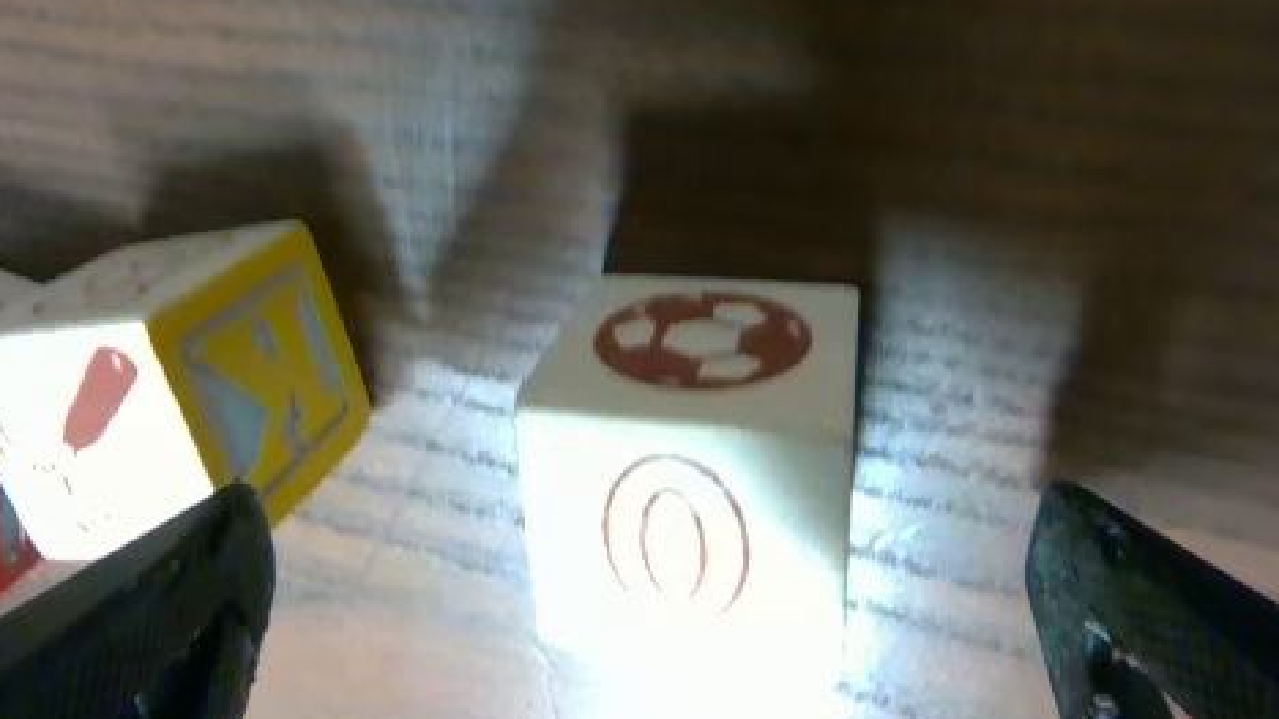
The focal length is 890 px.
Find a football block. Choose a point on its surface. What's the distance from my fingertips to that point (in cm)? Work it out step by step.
Where the fingertips would meet: at (635, 565), depth: about 9.5 cm
Football block: at (690, 389), depth: about 8.1 cm
Forward = object depth - fingertip depth = 8.1 - 9.5 = -1.4 cm
Right of the fingertips: about 0.5 cm
Down from the fingertips: about -2.1 cm
Distance = sqrt(forward^2 + right^2 + down^2) = sqrt((-1.4)^2 + 0.5^2 + (-2.1)^2) = 2.6 cm
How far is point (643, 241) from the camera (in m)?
0.102
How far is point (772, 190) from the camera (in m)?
0.097
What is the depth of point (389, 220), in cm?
10.9
